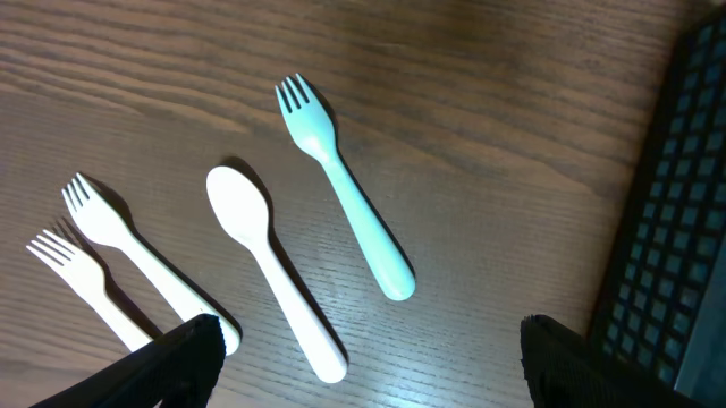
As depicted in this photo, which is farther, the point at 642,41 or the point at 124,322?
the point at 124,322

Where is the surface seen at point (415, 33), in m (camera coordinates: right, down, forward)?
(0.031, -0.107, 0.229)

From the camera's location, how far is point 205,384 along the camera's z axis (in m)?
0.090

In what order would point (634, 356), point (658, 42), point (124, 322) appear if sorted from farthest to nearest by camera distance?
point (124, 322) > point (658, 42) > point (634, 356)

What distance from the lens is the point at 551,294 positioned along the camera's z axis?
0.239 metres

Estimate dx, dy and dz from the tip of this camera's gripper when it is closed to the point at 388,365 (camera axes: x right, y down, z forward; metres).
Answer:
(0.016, 0.075, 0.153)

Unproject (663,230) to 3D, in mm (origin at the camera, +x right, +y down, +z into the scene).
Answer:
(161, 14, 198)

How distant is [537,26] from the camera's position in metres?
0.225

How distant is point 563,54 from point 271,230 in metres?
0.215

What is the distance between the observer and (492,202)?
0.773 feet

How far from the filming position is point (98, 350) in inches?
10.14

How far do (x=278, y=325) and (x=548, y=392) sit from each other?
0.199 meters

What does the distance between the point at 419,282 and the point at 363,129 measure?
10.6cm

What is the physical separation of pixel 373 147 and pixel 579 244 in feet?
0.478

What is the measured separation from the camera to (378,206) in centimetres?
23.9

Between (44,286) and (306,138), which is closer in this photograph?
(306,138)

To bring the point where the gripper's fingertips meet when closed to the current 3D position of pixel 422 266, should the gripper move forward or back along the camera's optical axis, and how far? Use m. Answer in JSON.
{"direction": "forward", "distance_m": 0.146}

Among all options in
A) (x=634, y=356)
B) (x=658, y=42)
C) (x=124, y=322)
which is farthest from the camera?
(x=124, y=322)

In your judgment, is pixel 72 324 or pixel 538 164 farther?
pixel 72 324

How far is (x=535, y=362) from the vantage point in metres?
0.086

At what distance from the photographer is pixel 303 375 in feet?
0.825

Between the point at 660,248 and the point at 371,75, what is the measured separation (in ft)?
0.626

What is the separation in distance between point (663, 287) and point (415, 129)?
158mm

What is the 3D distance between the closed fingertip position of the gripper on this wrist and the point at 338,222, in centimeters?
14.9

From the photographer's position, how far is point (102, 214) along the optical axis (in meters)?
0.241

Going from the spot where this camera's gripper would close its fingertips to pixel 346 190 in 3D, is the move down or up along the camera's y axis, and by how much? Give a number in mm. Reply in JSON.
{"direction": "up", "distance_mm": 43}

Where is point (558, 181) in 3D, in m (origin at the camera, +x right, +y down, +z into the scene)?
(0.122, -0.015, 0.233)
